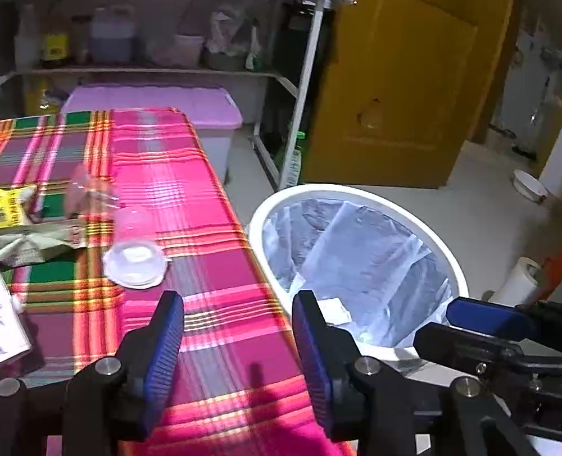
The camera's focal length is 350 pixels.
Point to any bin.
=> (x=357, y=267)
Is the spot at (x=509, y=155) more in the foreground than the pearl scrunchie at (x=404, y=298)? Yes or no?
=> I can't see the pearl scrunchie here.
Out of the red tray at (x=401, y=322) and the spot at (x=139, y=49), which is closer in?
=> I can't spot any red tray.
